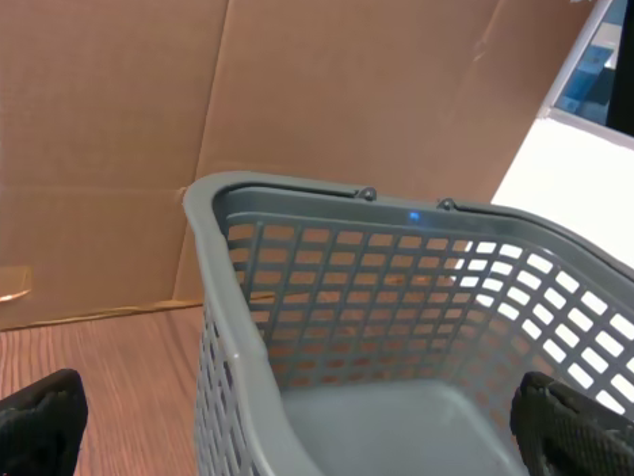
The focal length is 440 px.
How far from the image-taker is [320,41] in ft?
1.586

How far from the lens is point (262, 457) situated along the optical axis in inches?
5.87

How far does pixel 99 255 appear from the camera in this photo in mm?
497

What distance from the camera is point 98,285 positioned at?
1.696ft

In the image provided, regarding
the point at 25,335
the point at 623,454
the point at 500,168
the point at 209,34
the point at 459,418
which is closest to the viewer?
the point at 623,454

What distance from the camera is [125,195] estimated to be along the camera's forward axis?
474mm

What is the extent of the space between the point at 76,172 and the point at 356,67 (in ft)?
1.097

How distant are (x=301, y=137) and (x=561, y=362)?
1.255 ft

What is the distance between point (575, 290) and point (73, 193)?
52.9cm

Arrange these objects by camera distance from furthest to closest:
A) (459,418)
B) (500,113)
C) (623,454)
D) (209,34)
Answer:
(500,113) > (459,418) > (209,34) > (623,454)

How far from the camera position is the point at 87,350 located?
1.597 feet

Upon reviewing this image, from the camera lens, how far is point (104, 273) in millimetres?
513

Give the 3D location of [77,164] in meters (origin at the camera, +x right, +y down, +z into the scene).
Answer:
(-0.242, -0.074, 0.432)

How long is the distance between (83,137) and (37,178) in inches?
2.43

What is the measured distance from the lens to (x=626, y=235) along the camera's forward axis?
2.256 ft

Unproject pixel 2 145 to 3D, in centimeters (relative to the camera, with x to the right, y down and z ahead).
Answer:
(-29.2, -8.6, 39.2)

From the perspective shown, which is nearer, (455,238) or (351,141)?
(455,238)

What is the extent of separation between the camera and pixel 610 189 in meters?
0.704

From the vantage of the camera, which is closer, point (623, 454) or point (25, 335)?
point (623, 454)

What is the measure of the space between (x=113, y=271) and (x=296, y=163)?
261 mm

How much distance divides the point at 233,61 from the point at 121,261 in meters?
0.264

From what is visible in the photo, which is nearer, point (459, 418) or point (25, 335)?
point (25, 335)

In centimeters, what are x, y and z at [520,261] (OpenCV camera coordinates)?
(22.9, 2.6, 50.4)
